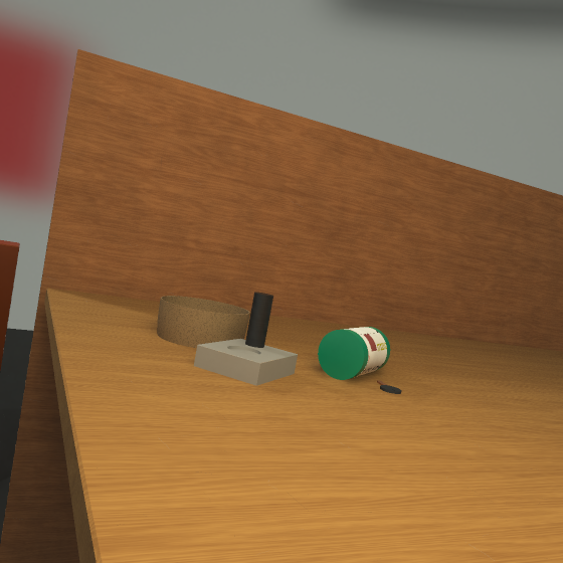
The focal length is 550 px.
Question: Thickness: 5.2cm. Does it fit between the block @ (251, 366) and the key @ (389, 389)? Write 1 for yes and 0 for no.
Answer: 1

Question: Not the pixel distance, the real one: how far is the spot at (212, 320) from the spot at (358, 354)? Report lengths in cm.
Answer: 20.0

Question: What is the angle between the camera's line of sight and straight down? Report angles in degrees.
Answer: 86

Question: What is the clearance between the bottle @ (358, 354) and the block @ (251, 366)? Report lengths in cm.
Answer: 4.1

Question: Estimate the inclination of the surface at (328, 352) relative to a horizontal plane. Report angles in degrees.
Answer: 90

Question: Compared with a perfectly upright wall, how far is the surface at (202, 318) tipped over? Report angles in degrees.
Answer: 1

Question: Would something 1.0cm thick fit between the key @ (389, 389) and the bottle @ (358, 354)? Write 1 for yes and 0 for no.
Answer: 1

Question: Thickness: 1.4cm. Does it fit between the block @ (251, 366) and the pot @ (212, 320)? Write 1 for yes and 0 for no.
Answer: 1

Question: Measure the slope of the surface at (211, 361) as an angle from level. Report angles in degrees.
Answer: 90

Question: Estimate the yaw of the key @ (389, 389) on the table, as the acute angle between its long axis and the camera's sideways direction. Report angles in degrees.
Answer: 68

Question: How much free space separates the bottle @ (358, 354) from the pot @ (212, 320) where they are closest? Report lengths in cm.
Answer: 11.8

